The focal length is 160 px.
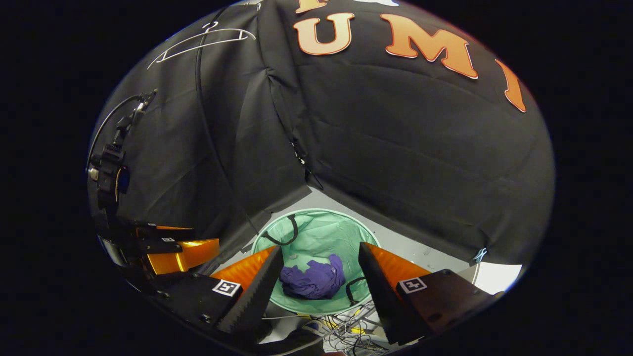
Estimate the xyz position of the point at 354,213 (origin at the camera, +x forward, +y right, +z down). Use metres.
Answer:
(1.077, 0.261, 0.256)

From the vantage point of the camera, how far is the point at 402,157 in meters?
0.678

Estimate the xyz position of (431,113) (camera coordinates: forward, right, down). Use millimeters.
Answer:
(469, 466, -318)

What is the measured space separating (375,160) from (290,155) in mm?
593

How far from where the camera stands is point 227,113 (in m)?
0.726

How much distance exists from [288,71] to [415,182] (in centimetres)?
103.2

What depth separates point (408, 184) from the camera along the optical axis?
2.425ft

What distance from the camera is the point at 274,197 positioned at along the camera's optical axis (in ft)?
3.724

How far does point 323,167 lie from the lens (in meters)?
1.092

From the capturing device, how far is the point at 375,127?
0.680 meters

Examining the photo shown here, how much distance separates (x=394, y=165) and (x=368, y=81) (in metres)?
0.481

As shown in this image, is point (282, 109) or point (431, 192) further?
point (282, 109)

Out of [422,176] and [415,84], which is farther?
[422,176]

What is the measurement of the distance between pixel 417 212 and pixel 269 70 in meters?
1.361

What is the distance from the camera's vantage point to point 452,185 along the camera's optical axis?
22.17 inches

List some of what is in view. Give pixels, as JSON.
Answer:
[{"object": "hamper", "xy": [321, 232]}, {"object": "white wire hanger", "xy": [200, 39]}]

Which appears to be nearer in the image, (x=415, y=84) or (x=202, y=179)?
(x=415, y=84)

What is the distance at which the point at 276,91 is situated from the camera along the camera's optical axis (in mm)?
840
